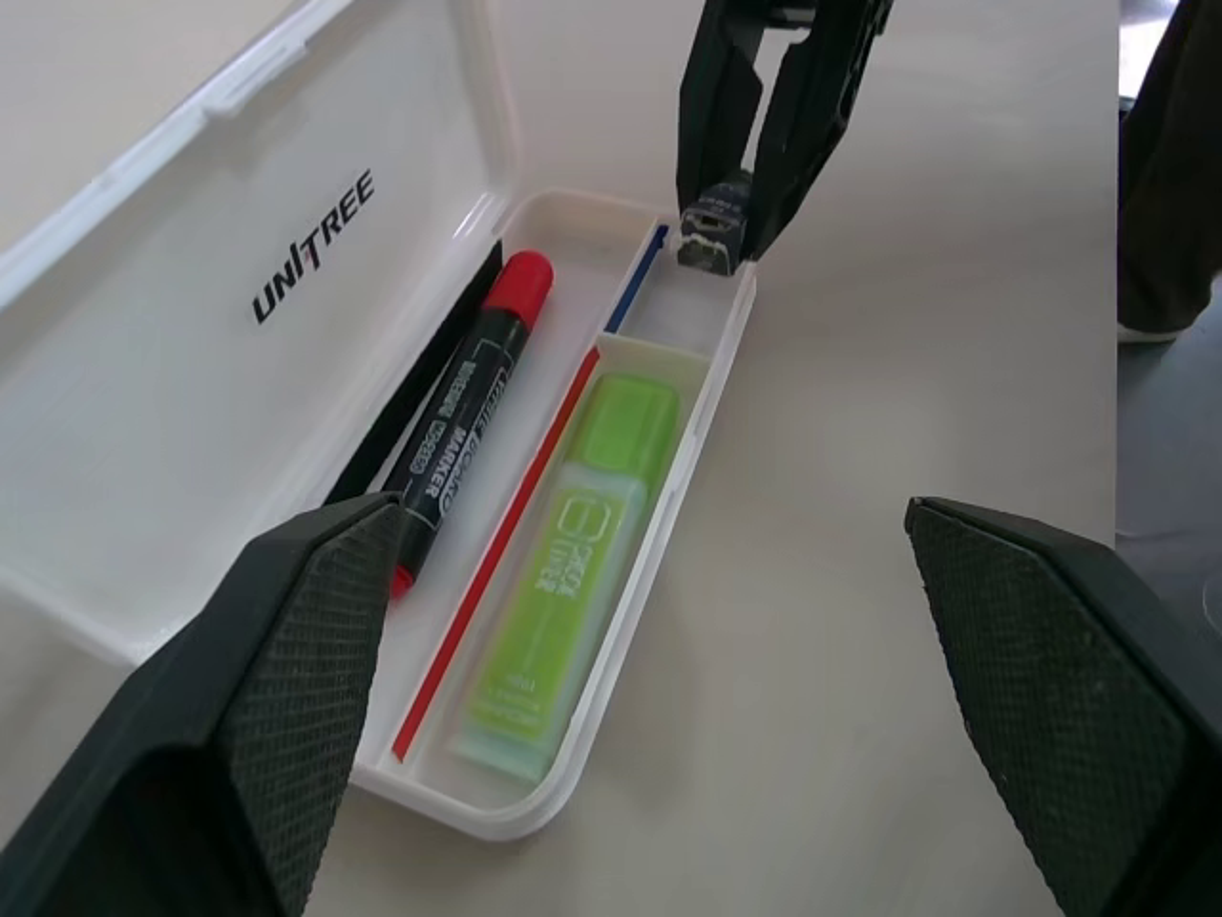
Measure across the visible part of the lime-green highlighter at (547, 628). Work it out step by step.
Physical span ≈ 12.2 cm
Edges: (494, 769), (644, 378)
Span in the image = √((644 - 494)² + (769 - 378)²) = 419 px
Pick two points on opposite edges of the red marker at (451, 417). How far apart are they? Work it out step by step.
Physical span ≈ 1.8 cm
Edges: (428, 406), (483, 433)
Span in the image = √((483 - 428)² + (433 - 406)²) = 61 px
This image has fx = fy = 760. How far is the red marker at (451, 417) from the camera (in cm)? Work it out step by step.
Depth = focal length · physical span / span in the image = 760 · 1.8 / 61 = 22.4 cm
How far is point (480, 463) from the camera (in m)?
0.234
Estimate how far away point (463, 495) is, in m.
0.227
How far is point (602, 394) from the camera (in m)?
0.237
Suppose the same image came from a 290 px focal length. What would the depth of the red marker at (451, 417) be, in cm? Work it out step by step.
Depth = focal length · physical span / span in the image = 290 · 1.8 / 61 = 8.6 cm
